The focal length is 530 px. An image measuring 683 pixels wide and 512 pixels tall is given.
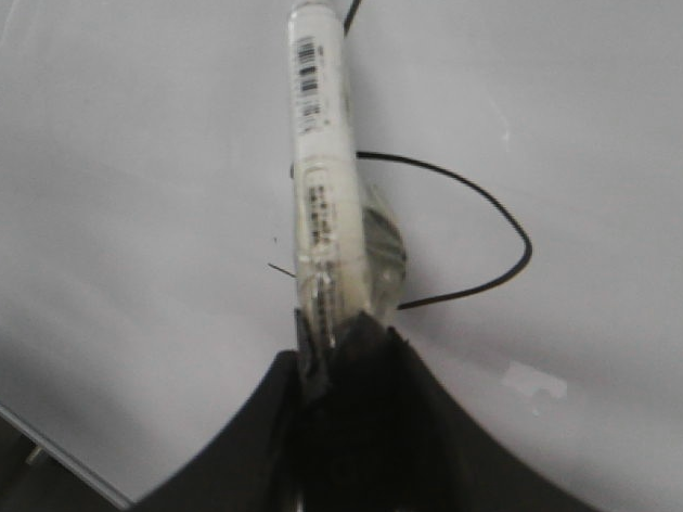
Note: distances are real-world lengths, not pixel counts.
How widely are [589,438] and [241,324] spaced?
14.3cm

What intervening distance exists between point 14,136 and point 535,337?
0.880 ft

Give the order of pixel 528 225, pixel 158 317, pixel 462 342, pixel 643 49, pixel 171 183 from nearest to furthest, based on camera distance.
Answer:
1. pixel 643 49
2. pixel 528 225
3. pixel 462 342
4. pixel 171 183
5. pixel 158 317

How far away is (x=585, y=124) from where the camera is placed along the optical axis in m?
0.14

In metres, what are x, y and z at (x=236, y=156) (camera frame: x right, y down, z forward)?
(-0.040, -0.038, 0.202)

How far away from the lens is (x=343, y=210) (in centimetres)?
13.1

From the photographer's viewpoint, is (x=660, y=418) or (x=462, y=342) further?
(x=462, y=342)

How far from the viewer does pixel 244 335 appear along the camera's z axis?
241 millimetres

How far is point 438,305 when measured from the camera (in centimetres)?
18.2

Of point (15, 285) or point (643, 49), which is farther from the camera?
point (15, 285)

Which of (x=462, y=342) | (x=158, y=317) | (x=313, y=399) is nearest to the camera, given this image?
(x=313, y=399)

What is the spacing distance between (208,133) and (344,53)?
7.3 centimetres

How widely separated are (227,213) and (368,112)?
79 millimetres

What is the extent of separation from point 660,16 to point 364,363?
10.2 cm

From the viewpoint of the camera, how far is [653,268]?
0.14m

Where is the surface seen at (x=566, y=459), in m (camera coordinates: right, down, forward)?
(0.074, 0.067, 0.179)

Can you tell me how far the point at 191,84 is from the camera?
0.654 feet

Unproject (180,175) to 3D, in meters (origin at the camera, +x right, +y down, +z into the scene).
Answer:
(-0.067, -0.034, 0.222)

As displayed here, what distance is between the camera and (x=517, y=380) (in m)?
0.18

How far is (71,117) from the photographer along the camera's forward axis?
24.5 cm

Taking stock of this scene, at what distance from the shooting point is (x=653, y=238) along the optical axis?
14.0cm

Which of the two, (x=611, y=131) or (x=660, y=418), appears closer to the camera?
(x=611, y=131)

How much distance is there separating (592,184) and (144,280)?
20.7 centimetres
